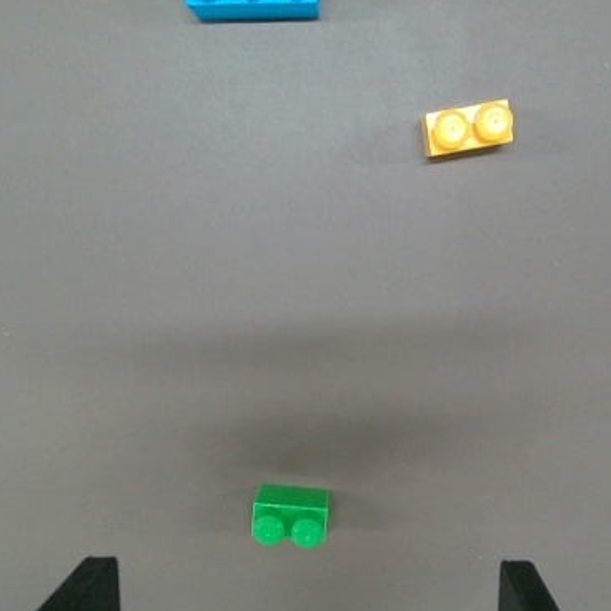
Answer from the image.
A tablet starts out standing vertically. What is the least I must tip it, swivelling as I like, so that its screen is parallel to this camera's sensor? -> about 79°
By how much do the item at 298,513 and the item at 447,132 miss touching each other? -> about 29.5 centimetres
